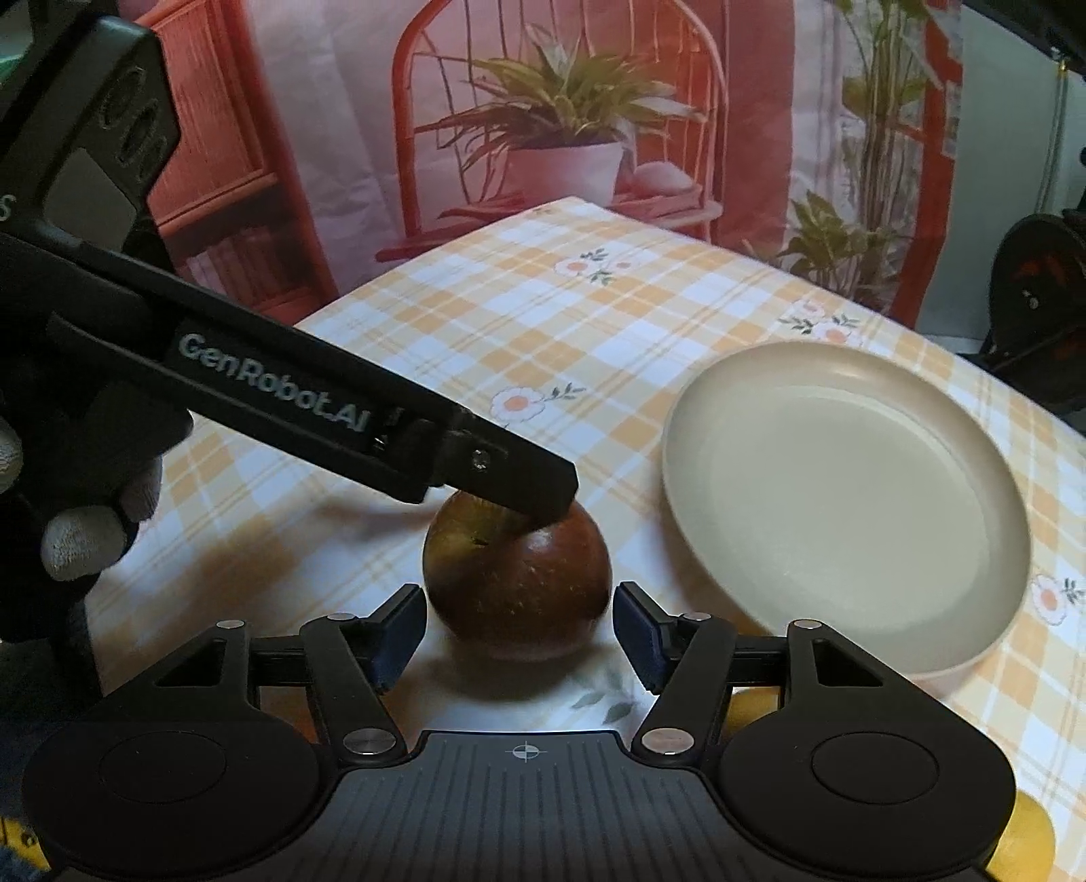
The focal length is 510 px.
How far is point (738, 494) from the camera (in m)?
0.217
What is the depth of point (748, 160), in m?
0.541
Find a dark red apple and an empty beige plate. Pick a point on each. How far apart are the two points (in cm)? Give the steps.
Dark red apple: pixel (520, 584), depth ≈ 12.4 cm
Empty beige plate: pixel (842, 503), depth ≈ 20.3 cm
Gap across the image ≈ 15.2 cm
Depth gap = 20.3 - 12.4 = 7.9 cm
Distance = √(gap across the image² + depth gap²) = √(15.2² + 7.9²) = 17.1 cm
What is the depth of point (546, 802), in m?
0.048
